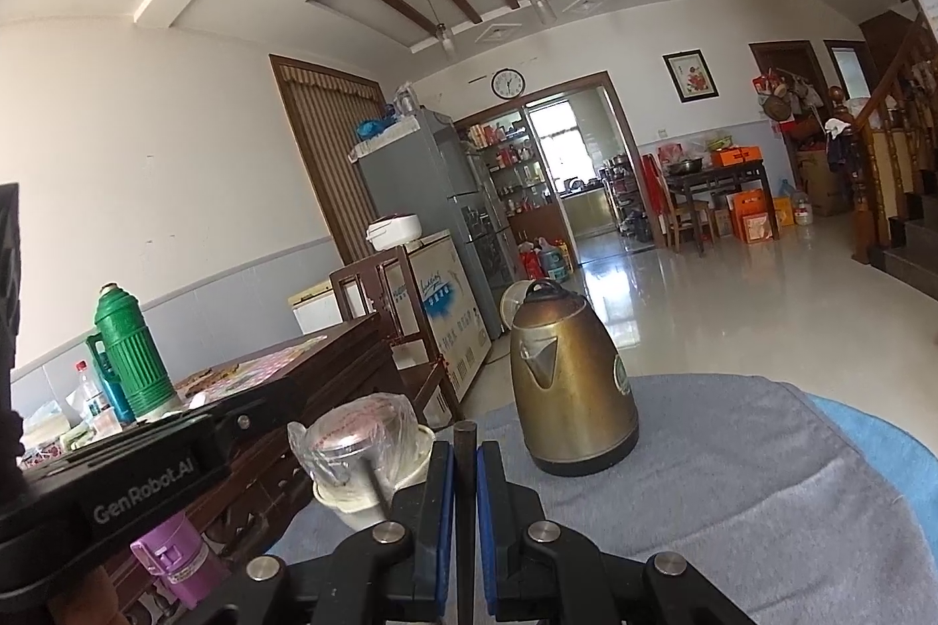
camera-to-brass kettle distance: 17.6 inches
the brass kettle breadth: 5.4 inches
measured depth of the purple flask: 9.7 inches
